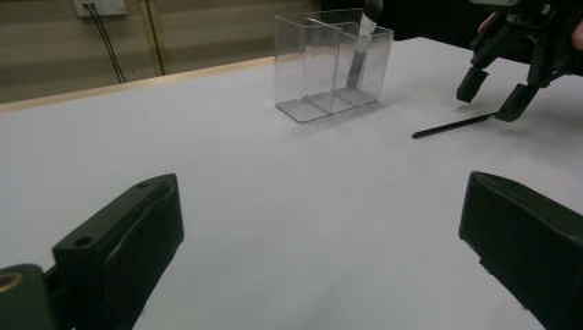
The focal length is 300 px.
more distant: the spot at pixel 481,110 or the spot at pixel 41,127: the spot at pixel 481,110
the rod near 455,124 depth (from camera): 331 mm
front-most of the box near 330,70, the spot at pixel 541,230: the spot at pixel 541,230
